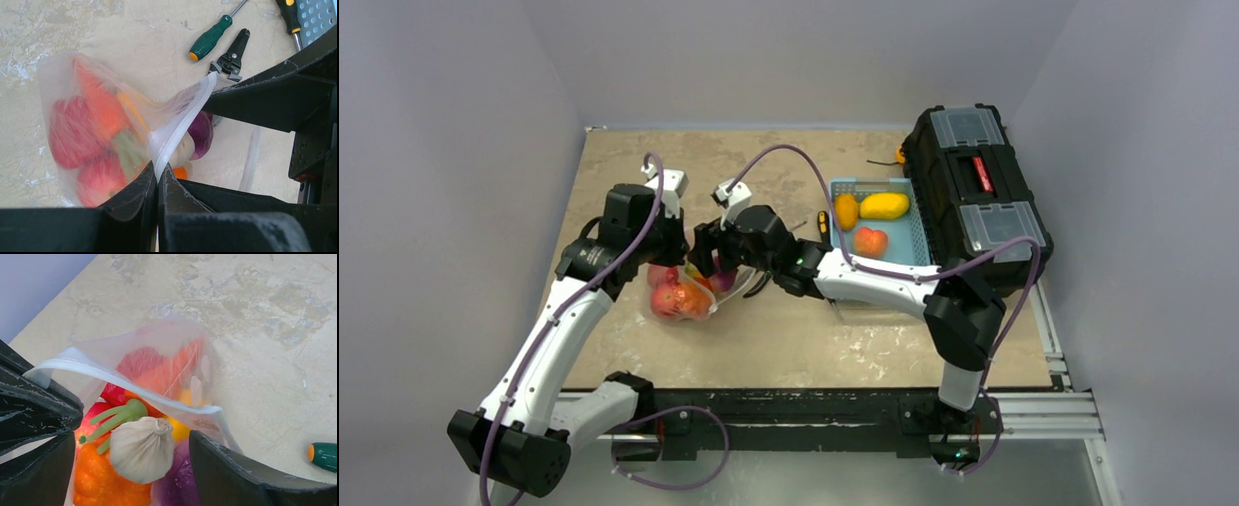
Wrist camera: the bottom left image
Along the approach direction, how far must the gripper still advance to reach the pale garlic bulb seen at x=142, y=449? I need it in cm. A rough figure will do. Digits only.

1

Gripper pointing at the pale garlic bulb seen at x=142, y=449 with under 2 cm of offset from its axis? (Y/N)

N

